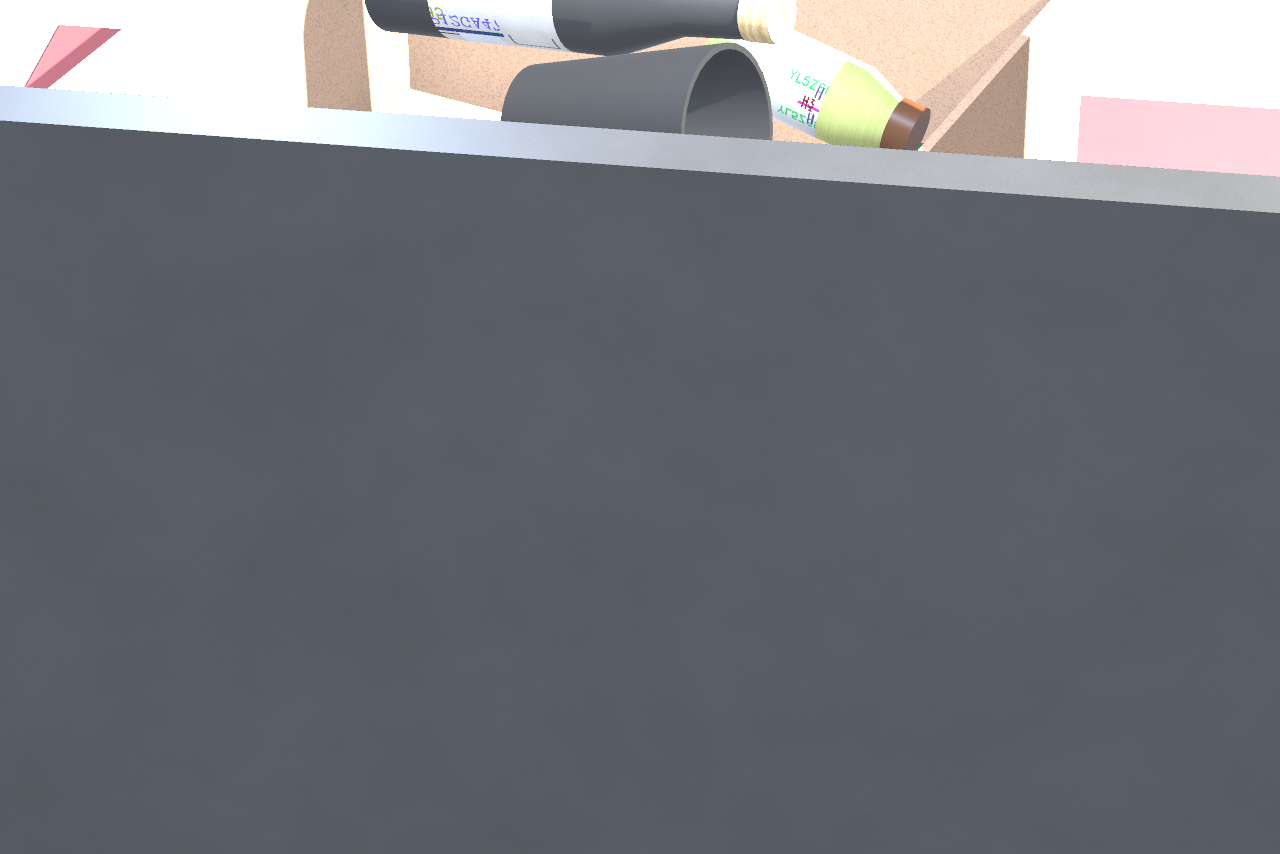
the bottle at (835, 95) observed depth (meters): 2.03
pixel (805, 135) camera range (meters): 2.16
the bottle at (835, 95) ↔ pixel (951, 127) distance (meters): 0.14
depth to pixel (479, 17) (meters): 2.08
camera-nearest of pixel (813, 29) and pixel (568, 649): pixel (568, 649)
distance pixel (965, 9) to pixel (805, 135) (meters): 0.13
